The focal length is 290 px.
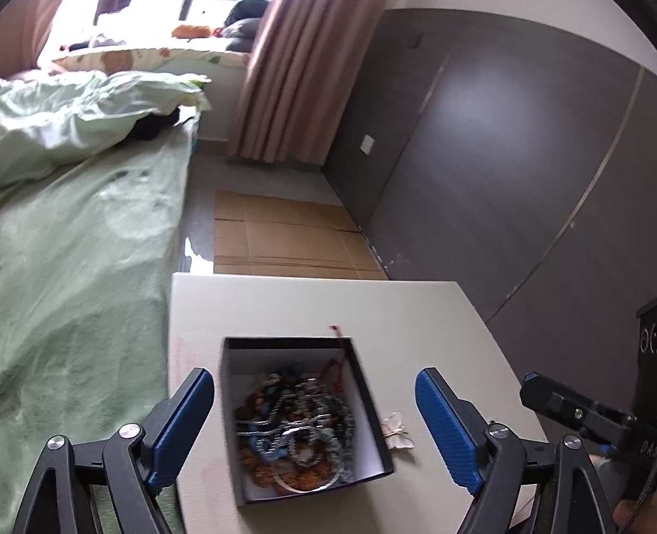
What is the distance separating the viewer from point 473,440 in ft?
0.211

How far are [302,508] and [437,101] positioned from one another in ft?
3.930

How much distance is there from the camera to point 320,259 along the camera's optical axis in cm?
112.2

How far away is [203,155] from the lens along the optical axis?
1502 mm

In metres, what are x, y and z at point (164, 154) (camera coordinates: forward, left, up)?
(0.492, 0.327, 0.237)

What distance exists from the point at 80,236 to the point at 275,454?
0.340 m

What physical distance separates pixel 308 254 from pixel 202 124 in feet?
3.348

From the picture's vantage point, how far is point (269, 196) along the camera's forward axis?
1.373 m

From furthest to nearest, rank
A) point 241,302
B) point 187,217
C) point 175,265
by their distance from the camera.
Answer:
point 187,217 → point 175,265 → point 241,302

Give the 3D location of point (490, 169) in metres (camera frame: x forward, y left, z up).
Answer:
(0.745, -0.490, 0.302)

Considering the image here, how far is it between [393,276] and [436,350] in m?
0.834

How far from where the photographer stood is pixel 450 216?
0.896 meters

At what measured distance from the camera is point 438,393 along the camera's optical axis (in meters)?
0.090

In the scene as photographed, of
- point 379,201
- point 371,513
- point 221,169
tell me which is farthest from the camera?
point 221,169

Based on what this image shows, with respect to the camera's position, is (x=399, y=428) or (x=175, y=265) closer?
(x=399, y=428)

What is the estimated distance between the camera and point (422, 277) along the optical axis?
1005mm

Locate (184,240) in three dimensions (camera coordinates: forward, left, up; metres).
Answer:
(0.956, 0.516, 0.104)

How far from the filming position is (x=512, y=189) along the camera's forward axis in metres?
0.679

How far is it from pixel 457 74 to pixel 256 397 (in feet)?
3.773

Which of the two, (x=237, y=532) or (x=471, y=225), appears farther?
(x=471, y=225)

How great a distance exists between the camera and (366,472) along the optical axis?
17.7 cm

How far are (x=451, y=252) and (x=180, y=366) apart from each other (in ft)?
2.857

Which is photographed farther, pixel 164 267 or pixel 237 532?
pixel 164 267
